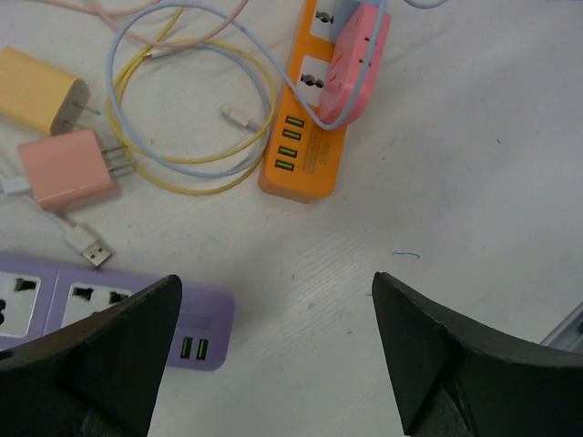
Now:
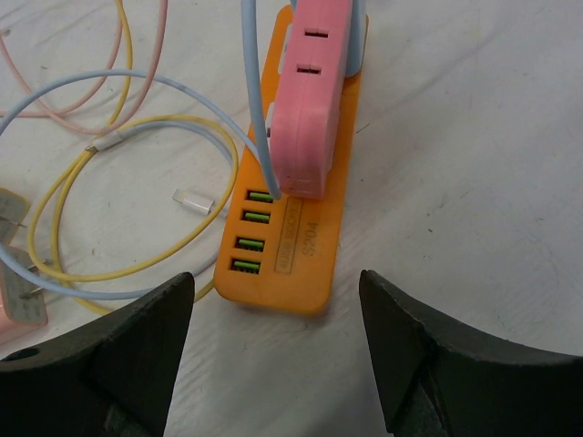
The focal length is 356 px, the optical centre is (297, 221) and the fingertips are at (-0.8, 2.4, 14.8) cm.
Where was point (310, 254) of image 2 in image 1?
[324, 163]
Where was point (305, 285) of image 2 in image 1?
[320, 181]
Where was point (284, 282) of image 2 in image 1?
[308, 178]
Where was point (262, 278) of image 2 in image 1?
[295, 174]
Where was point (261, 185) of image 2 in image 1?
[298, 115]
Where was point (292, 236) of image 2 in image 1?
[314, 150]
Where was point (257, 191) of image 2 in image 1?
[292, 118]
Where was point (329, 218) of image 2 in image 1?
[336, 142]
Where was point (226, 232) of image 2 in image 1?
[272, 142]
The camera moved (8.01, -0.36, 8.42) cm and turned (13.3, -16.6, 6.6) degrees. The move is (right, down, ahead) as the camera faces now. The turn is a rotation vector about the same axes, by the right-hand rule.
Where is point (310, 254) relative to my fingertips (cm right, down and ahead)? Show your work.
In image 1: (324, 163)
Lens distortion: small
Corrected for the turn = (324, 163) rotated by (-13.3, 16.6, -6.6) degrees = (430, 236)
Disparity in x = 430 - 310 = 120 px
Pixels from centre = 430 - 297 = 133 px
Depth = (focal length · move right - pixels from centre · move ahead) / disparity = (356 · 8.01 - 133 · 8.42) / 120 = (2851.56 - 1119.86) / 120 = 1731.7 / 120 = 14.4 cm
Right of the camera = (x - centre x) · depth / focal length = (310 - 297) · 14.4 / 356 = 0.5 cm
Down from the camera = (y - centre y) · depth / focal length = (254 - 221) · 14.4 / 356 = 1.3 cm
From the fingertips = (right, down, depth) - fingertips = (0.5, 1.3, 14.4) - (-0.8, 2.4, 14.8) = (1.3, -1.1, -0.4) cm
If I closed now, would that point be between the fingertips? maybe
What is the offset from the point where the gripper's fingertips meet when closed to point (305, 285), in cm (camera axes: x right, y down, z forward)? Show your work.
In image 1: (320, 181)
Lens distortion: small
Corrected for the turn = (320, 181) rotated by (-13.3, 16.6, -6.6) degrees = (429, 256)
Disparity in x = 429 - 305 = 124 px
Pixels from centre = 429 - 297 = 132 px
Depth = (focal length · move right - pixels from centre · move ahead) / disparity = (356 · 8.01 - 132 · 8.42) / 124 = (2851.56 - 1111.44) / 124 = 1740.12 / 124 = 14.0 cm
Right of the camera = (x - centre x) · depth / focal length = (305 - 297) · 14.0 / 356 = 0.3 cm
Down from the camera = (y - centre y) · depth / focal length = (285 - 221) · 14.0 / 356 = 2.5 cm
From the fingertips = (right, down, depth) - fingertips = (0.3, 2.5, 14.0) - (-0.8, 2.4, 14.8) = (1.1, 0.1, -0.8) cm
If I closed now, would that point be between the fingertips? yes
